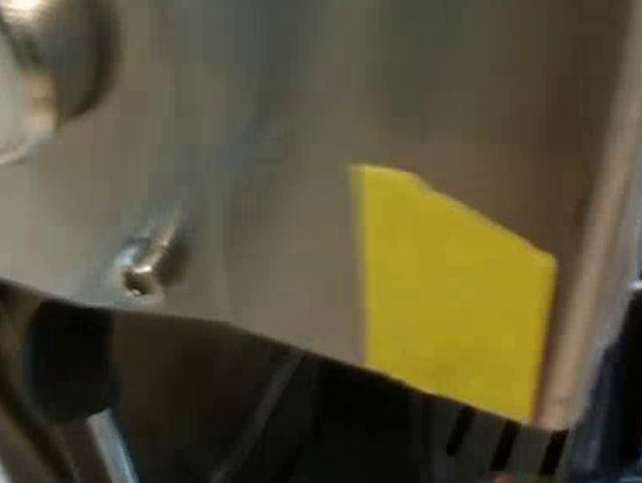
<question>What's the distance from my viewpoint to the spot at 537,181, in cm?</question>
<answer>12.2 cm.</answer>
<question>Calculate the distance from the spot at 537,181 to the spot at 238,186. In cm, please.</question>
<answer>4.2 cm.</answer>
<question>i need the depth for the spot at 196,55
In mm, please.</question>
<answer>131 mm.</answer>
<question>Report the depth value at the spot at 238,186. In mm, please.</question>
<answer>143 mm.</answer>
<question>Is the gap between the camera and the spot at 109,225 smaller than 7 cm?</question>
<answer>No.</answer>
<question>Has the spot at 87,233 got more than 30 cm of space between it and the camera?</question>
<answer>No.</answer>
